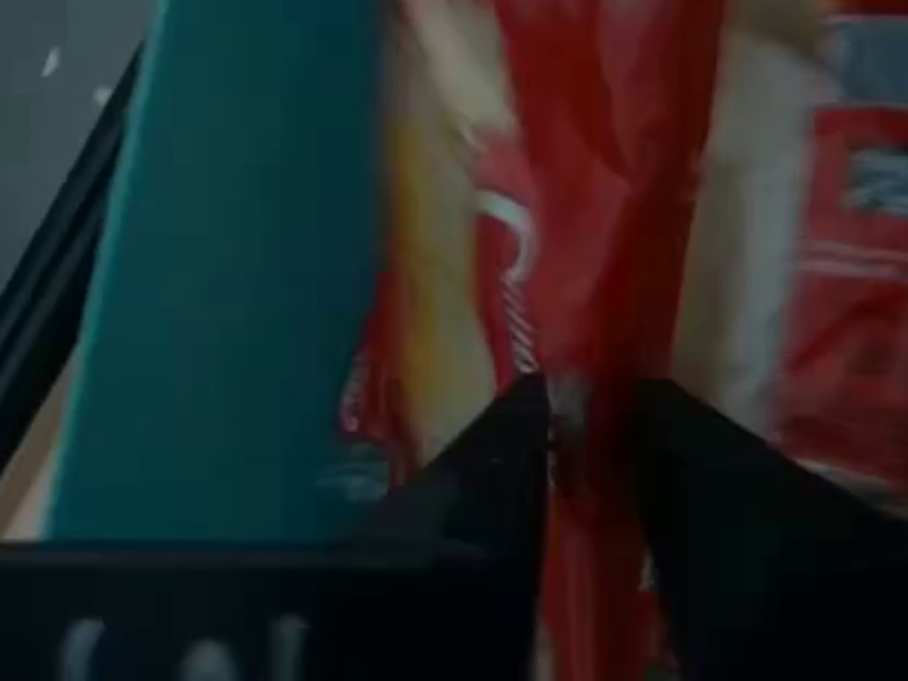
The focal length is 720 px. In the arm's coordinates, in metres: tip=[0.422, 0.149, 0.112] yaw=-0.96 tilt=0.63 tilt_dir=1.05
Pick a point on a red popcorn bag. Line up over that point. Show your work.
Red popcorn bag: pixel (564, 361)
Spot straight below the gripper: (601, 413)
Error right in the image ≈ -0.003 m
Error up in the image ≈ 0.007 m
Image right, in the arm's axes = (cos(yaw), sin(yaw)) = (cos(-0.96), sin(-0.96)) = (0.574, -0.819)
Image up, in the arm's axes = (-sin(yaw), cos(yaw)) = (0.819, 0.574)
Move = error right × image right + error up × image up = -0.003 × (0.574, -0.819) + 0.007 × (0.819, 0.574) = (0.004, 0.006) m
Goal = tip + move = (0.422, 0.149) + (0.004, 0.006) = (0.426, 0.155) m
Length of the move = √(0.004² + 0.006²) = 0.007 m
Lined up to begin with (within 0.02 m)? 0.007 < 0.02, so yes
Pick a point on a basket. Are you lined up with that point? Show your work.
Basket: pixel (230, 214)
Spot straight below the gripper: (601, 413)
Error right in the image ≈ -0.088 m
Error up in the image ≈ 0.046 m
Image right, in the arm's axes = (cos(yaw), sin(yaw)) = (cos(-0.96), sin(-0.96)) = (0.574, -0.819)
Image up, in the arm's axes = (-sin(yaw), cos(yaw)) = (0.819, 0.574)
Move = error right × image right + error up × image up = -0.088 × (0.574, -0.819) + 0.046 × (0.819, 0.574) = (-0.013, 0.098) m
Goal = tip + move = (0.422, 0.149) + (-0.013, 0.098) = (0.409, 0.247) m
Length of the move = √((-0.013)² + 0.098²) = 0.099 m
Lined up (within 0.02 m)? 0.099 ≥ 0.02, so no
